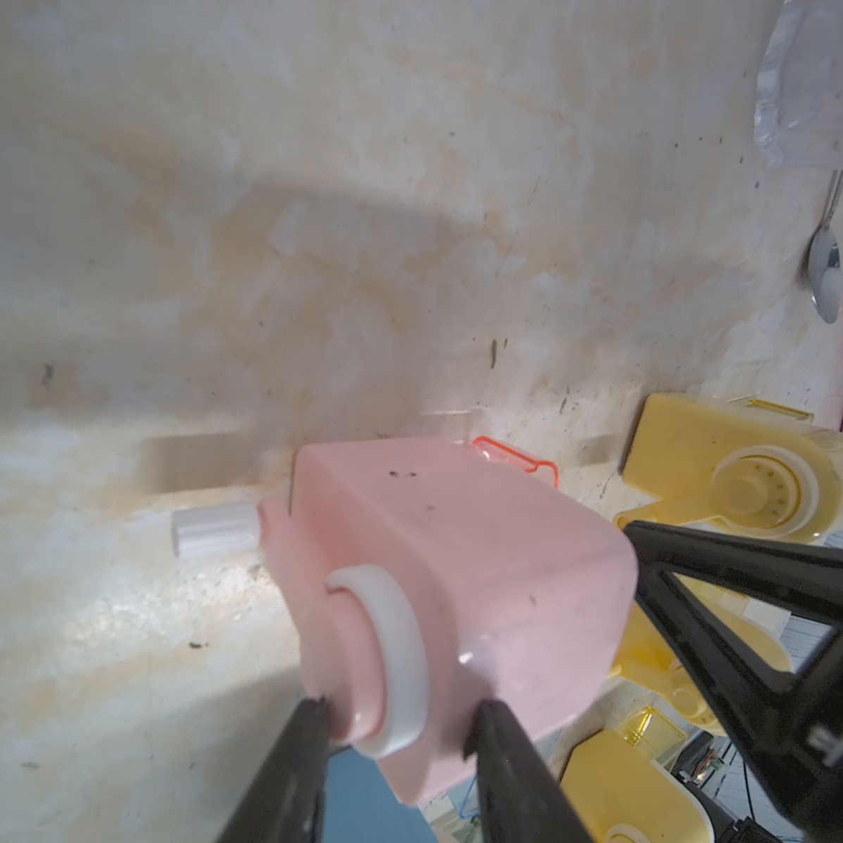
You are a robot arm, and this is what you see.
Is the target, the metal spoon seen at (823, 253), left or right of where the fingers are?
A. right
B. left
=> A.
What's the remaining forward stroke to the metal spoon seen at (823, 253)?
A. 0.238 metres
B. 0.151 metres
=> A.
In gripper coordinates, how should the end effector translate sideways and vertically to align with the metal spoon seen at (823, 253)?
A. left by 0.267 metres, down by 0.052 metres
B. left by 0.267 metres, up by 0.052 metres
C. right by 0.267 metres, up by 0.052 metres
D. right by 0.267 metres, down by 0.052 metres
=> C.
